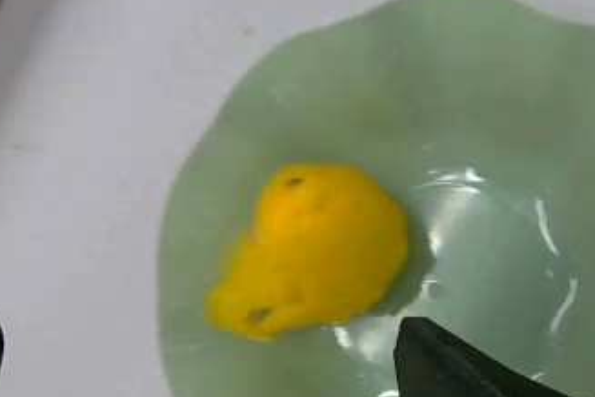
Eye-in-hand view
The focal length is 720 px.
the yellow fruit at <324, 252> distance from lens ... 288 millimetres
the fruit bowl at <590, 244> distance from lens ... 282 millimetres
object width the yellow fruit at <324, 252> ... 62 millimetres
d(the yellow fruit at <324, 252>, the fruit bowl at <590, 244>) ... 105 millimetres
